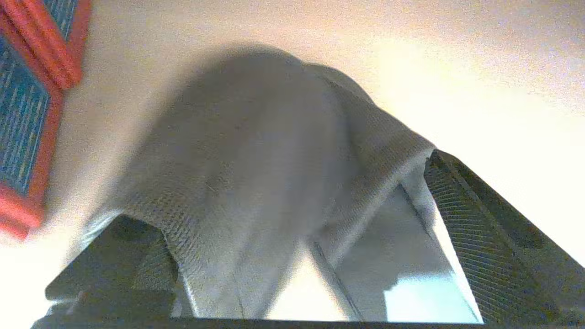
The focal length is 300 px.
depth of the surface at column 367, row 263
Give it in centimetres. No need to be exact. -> 20 centimetres
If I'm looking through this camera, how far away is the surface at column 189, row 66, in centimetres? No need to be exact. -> 26 centimetres
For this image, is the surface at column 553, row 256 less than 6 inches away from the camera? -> yes
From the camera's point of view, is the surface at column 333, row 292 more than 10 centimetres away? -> yes
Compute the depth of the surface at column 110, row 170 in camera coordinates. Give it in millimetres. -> 210 millimetres
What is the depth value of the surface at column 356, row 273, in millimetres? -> 200 millimetres
